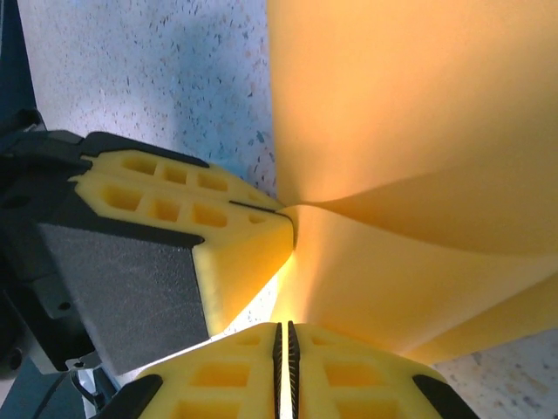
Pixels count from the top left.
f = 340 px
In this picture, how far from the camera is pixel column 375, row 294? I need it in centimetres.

9.4 cm.

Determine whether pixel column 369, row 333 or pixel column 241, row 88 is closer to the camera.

Pixel column 369, row 333.

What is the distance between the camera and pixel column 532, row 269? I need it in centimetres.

6.7 cm.

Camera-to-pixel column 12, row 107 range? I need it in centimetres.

50.7 cm.

